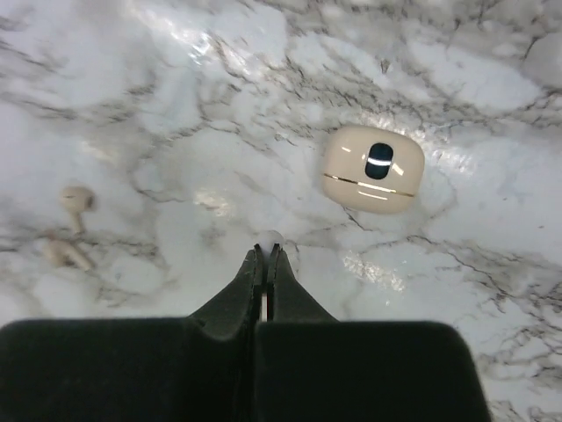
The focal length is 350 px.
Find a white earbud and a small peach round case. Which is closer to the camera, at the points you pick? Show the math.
White earbud: pixel (76, 198), depth ≈ 20.5 cm
Small peach round case: pixel (373, 166), depth ≈ 17.8 cm
Comparison: 17.8 < 20.5
Answer: small peach round case
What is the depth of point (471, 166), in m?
0.198
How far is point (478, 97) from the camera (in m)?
0.189
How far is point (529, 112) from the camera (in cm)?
19.0
